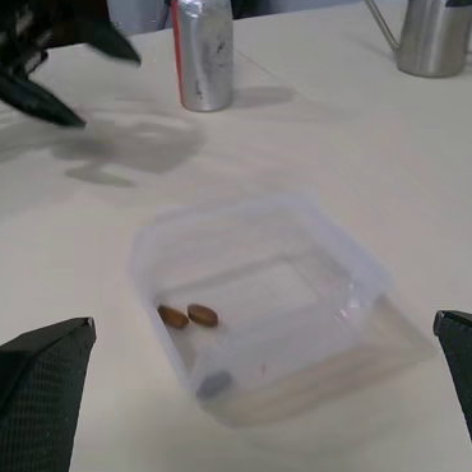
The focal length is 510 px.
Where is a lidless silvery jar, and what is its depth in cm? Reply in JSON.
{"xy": [202, 5], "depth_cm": 44.5}
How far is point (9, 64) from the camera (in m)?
0.362
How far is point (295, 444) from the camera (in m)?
0.223
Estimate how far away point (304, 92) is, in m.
0.537
